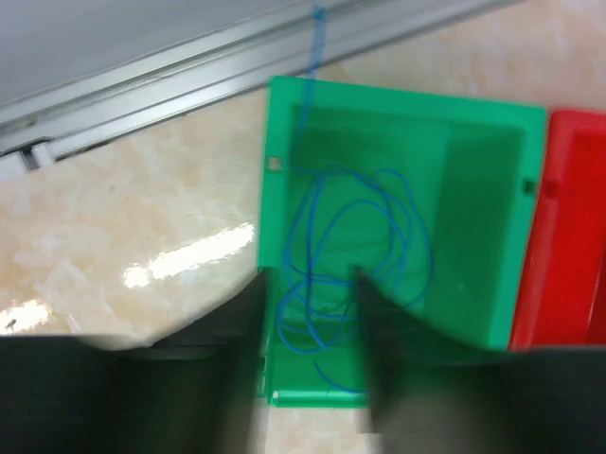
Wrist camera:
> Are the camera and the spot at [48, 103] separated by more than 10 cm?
Yes
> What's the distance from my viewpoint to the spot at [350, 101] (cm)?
The camera is 15 cm from the spot at [350, 101].
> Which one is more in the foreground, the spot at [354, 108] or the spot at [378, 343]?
It looks like the spot at [378, 343] is nearer.
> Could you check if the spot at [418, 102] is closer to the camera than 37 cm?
Yes
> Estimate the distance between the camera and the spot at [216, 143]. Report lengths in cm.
Its depth is about 23 cm.
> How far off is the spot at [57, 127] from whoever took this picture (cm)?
I'd say 23 cm.
